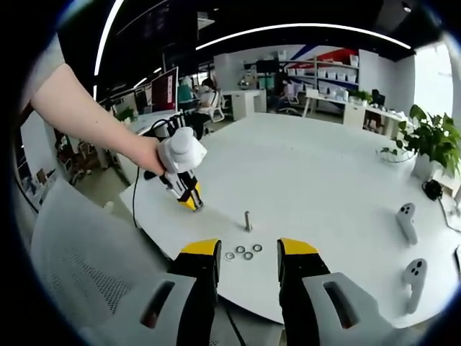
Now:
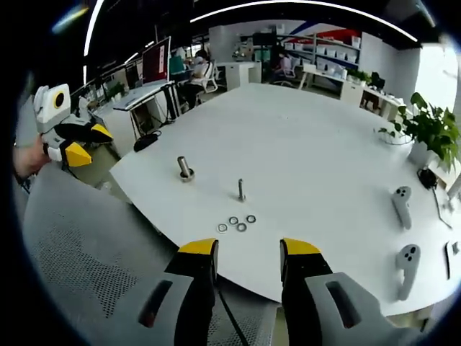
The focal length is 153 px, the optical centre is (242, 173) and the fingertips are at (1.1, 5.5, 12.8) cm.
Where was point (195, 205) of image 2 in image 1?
[204, 234]
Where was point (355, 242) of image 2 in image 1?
[360, 263]
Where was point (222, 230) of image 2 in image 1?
[229, 258]
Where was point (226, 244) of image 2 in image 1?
[233, 271]
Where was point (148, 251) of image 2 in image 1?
[156, 272]
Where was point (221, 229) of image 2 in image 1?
[228, 258]
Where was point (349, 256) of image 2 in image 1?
[357, 274]
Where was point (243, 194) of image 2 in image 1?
[250, 224]
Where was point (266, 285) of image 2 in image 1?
[271, 309]
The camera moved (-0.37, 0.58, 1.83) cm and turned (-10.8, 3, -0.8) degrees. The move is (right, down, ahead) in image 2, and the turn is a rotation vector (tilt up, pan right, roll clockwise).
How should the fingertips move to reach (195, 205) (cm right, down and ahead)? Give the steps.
Match in image 1: (204, 234)
Lens distortion: small
With the camera's turn undone = (204, 234) rotated by (10.8, -3, 0.8) degrees = (197, 203)
Shift in x = 197 - 195 = 2 px, too small to triangulate
Estimated depth ≈ 31.4 cm
Right of the camera ≈ -10.2 cm
Down from the camera ≈ 6.8 cm
Offset = (right, down, depth) - fingertips = (-10.2, 6.8, 31.4) - (1.1, 5.5, 12.8) = (-11.3, 1.3, 18.6) cm
Would the fingertips close on that exact spot? no
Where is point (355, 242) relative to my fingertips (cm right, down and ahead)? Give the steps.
Match in image 1: (360, 263)
Lens distortion: too large to triangulate
Estimated depth ≈ 22.3 cm
Right of the camera ≈ 22.8 cm
Down from the camera ≈ 14.0 cm
Offset = (right, down, depth) - fingertips = (22.8, 14.0, 22.3) - (1.1, 5.5, 12.8) = (21.7, 8.5, 9.5) cm
Would the fingertips close on that exact spot? no
